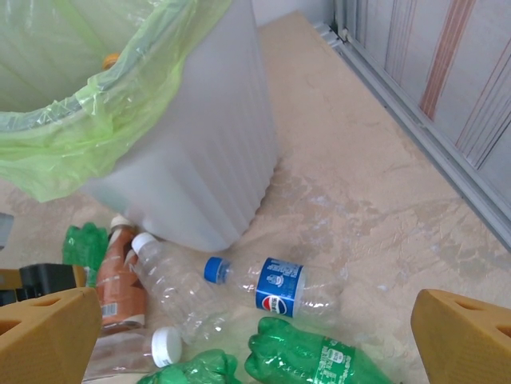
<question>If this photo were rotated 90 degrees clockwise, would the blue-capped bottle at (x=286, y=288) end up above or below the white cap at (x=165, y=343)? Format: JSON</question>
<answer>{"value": "below"}</answer>
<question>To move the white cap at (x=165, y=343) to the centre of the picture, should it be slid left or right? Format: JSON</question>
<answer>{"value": "right"}</answer>
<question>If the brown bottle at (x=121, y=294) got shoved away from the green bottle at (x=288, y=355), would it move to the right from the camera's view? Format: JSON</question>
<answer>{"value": "no"}</answer>
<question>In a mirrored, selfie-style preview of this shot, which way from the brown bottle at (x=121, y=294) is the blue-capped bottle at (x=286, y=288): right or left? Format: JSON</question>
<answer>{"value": "left"}</answer>
